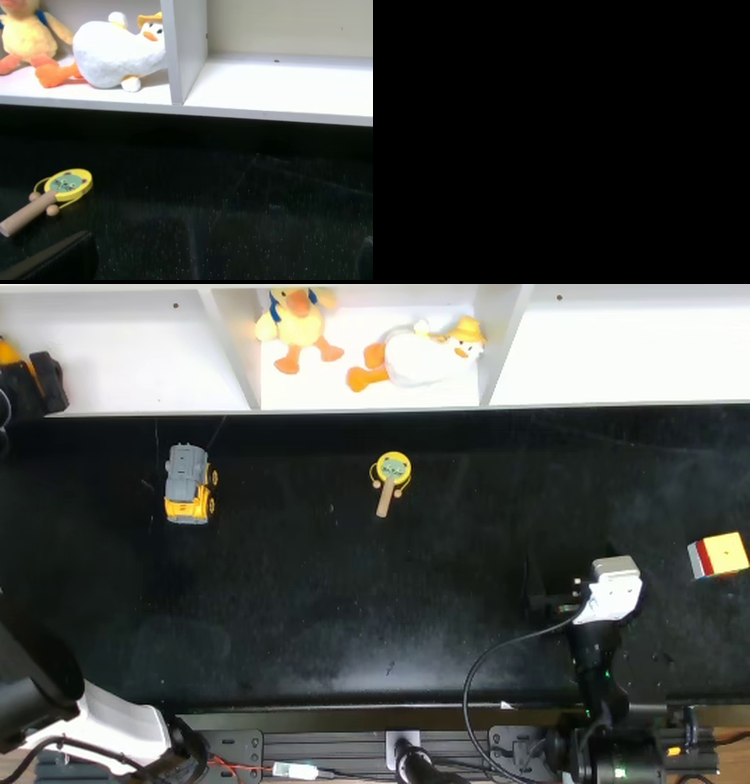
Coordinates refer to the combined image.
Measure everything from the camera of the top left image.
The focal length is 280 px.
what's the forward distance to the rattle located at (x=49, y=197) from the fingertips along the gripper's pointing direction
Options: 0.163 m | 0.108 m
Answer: 0.163 m
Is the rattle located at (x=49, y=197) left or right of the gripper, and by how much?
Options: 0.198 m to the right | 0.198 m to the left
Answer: 0.198 m to the left
